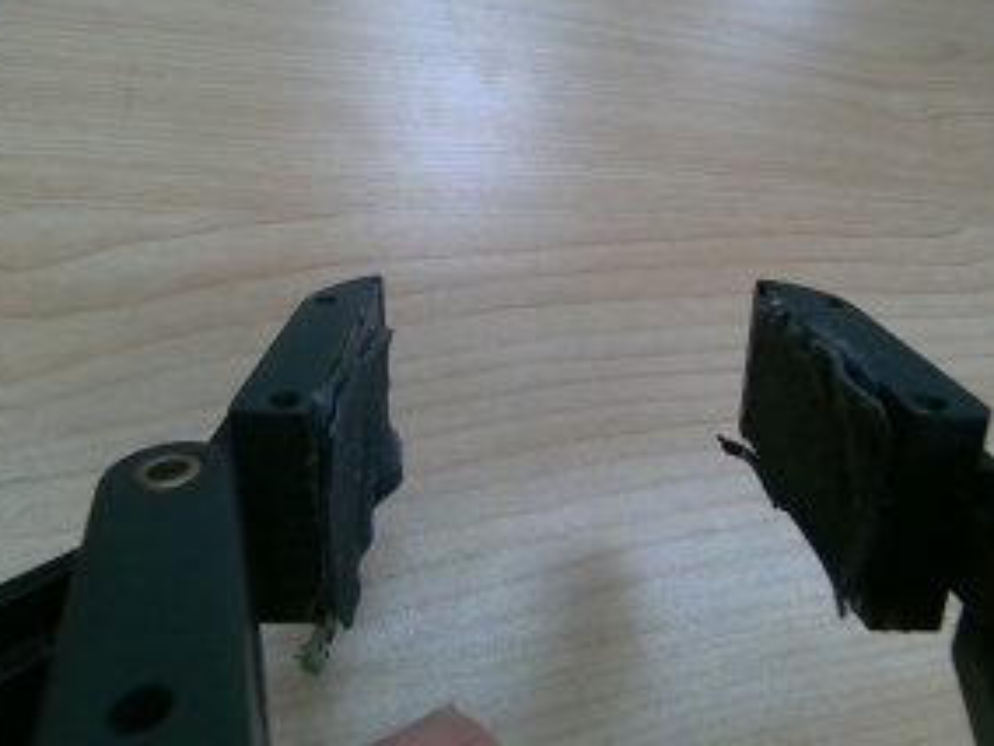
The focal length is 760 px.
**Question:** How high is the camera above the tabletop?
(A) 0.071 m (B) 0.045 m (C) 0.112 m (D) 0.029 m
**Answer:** C

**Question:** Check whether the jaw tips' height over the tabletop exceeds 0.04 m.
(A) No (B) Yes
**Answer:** A

